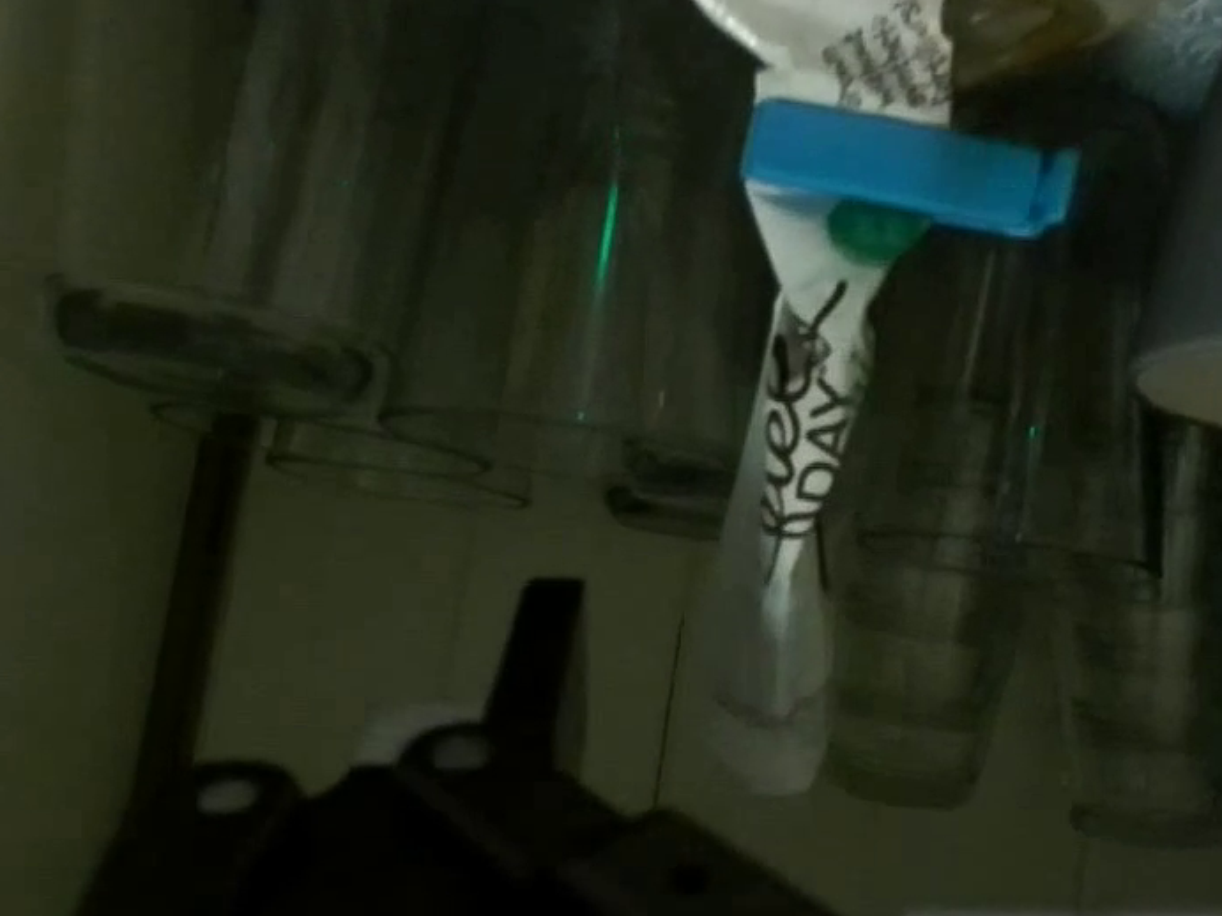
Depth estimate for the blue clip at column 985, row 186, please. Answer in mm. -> The camera is separated from the blue clip at column 985, row 186 by 222 mm.
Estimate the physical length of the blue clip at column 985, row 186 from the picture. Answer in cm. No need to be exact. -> Lengthwise, the blue clip at column 985, row 186 comes in at around 6 cm.
